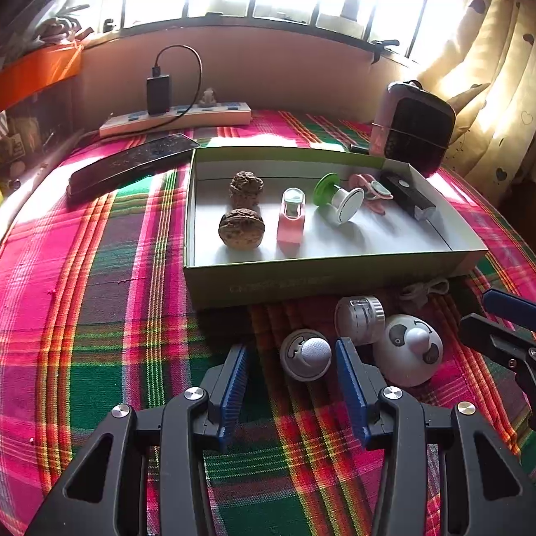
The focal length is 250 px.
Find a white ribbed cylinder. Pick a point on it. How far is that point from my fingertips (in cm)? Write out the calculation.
Where the fingertips would meet: pixel (291, 346), depth ≈ 13.1 cm
White ribbed cylinder: pixel (360, 318), depth ≈ 12.3 cm
Ahead = object depth − fingertip depth = 12.3 − 13.1 = -0.8 cm
Right of the fingertips ≈ 3.4 cm
Down from the fingertips ≈ -1.6 cm
Total distance = √(ahead² + right² + down²) = √((-0.8)² + 3.4² + (-1.6)²) = 3.8 cm
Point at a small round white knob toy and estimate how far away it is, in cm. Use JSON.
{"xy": [306, 359], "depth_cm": 10.5}
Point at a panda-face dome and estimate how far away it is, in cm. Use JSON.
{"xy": [409, 349], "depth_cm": 12.3}
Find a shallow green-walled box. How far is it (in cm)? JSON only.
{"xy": [325, 278], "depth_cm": 14.1}
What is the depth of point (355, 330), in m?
0.123
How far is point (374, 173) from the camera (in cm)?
25.8
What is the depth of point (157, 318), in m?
0.129
